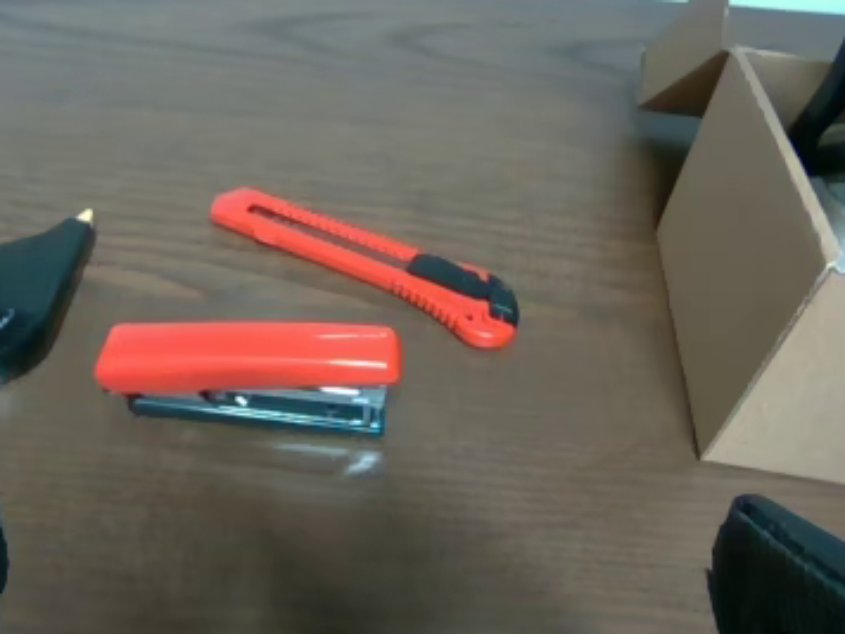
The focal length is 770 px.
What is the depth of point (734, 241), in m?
0.278
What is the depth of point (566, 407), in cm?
29.5
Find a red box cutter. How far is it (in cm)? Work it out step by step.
Location: (456, 293)
Endpoints: (232, 190), (515, 325)
Apparent size = √((515 - 232)² + (325 - 190)²) = 314 px
Real size ≈ 14.3 cm
Depth = focal length × real size / apparent size = 770 × 14.3 / 314 = 35.1 cm
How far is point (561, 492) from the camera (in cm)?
26.7
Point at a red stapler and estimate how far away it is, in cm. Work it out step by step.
Location: (245, 371)
Endpoints: (101, 356), (392, 382)
Apparent size = √((392 - 101)² + (382 - 356)²) = 292 px
Real size ≈ 9.9 cm
Depth = focal length × real size / apparent size = 770 × 9.9 / 292 = 26.1 cm
